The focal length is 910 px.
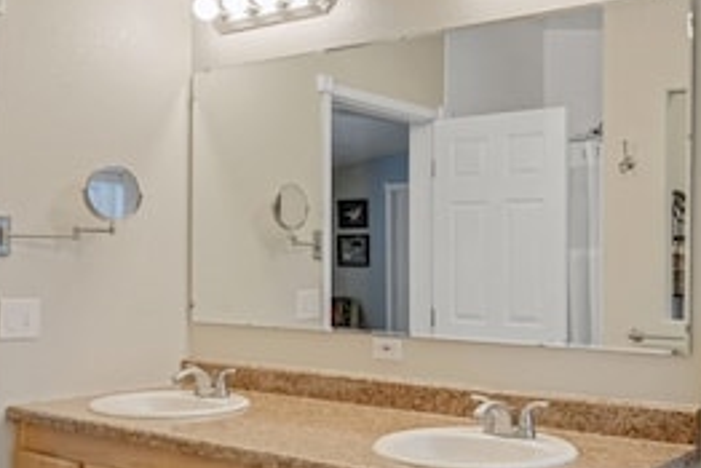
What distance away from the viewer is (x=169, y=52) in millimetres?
3296

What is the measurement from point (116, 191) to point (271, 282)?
21.6 inches

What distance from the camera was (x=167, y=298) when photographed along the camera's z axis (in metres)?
3.25

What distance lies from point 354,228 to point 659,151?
1.01 meters

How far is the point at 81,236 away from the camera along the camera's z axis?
304cm

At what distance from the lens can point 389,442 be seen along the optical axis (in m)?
2.18

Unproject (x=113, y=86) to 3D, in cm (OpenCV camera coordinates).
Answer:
(-72, -45, 314)

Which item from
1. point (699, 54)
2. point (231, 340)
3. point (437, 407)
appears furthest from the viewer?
point (231, 340)

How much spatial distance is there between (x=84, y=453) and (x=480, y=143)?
1.39 m

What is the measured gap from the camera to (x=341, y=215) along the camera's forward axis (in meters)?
2.88

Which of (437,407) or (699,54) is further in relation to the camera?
(437,407)

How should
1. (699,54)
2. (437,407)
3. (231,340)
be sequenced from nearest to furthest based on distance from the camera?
1. (699,54)
2. (437,407)
3. (231,340)

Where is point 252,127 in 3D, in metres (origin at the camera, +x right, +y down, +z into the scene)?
(-0.30, -0.35, 3.18)

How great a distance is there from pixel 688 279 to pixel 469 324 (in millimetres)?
667

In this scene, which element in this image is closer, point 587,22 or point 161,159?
point 587,22

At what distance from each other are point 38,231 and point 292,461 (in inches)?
50.3

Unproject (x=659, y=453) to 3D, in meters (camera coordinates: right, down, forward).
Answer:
(0.72, 0.51, 2.02)

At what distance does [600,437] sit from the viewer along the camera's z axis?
2203 millimetres

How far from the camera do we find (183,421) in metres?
2.58

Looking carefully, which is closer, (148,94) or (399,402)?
(399,402)

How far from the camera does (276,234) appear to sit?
3.09 meters

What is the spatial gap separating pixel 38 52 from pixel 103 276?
2.27 ft

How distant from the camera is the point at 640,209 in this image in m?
2.21
